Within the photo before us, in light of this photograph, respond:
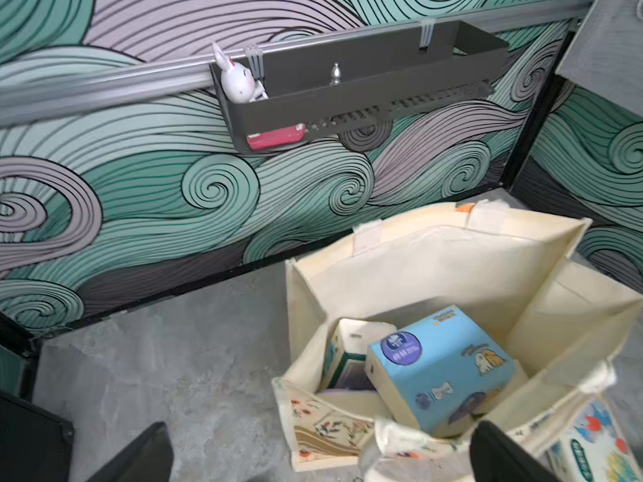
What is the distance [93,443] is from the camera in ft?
1.55

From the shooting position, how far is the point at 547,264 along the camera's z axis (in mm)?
361

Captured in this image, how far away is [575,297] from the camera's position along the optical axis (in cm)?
30.5

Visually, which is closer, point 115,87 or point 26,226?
point 115,87

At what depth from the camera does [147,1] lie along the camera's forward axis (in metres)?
0.38

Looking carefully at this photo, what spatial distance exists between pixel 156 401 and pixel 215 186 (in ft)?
1.19

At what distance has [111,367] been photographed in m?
0.55

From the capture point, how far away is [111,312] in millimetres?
635

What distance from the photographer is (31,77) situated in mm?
381

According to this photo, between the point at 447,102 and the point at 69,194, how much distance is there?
0.59 metres

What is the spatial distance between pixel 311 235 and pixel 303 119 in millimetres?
389

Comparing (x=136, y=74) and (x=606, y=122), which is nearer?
(x=136, y=74)

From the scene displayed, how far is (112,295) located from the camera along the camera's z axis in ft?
2.07

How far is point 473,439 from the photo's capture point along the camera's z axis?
0.09 meters

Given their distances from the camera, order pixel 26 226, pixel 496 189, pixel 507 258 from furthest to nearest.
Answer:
1. pixel 496 189
2. pixel 26 226
3. pixel 507 258

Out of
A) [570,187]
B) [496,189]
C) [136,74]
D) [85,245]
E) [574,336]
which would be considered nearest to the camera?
[574,336]

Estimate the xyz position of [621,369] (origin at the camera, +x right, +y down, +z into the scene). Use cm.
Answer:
(51.9, 20.9, 53.0)

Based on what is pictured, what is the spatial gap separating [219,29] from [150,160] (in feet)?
0.70

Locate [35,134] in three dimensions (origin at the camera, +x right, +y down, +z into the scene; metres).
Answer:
(-0.379, -0.132, 0.416)

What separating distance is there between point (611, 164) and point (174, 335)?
95.1 cm

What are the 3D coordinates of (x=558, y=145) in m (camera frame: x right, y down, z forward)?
(0.563, -0.210, 0.746)

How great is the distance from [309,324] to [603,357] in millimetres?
241

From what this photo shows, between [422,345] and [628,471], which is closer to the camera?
[422,345]
